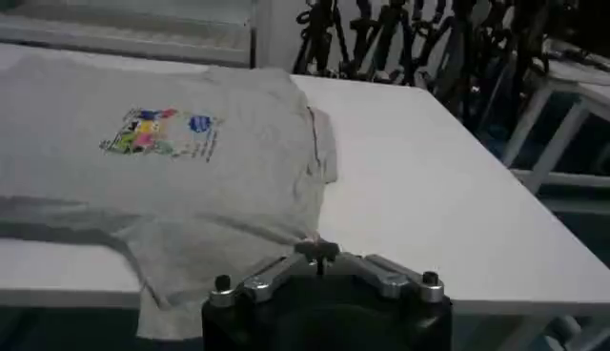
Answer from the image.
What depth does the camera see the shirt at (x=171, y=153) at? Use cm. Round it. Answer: 43 centimeters
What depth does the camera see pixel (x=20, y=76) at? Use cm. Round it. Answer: 57 centimeters
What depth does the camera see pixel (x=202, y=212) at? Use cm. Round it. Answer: 34 centimeters
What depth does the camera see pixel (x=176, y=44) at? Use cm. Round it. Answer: 105 centimeters
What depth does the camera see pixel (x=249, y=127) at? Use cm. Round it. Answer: 51 centimeters
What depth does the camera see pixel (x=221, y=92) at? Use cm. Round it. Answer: 61 centimeters
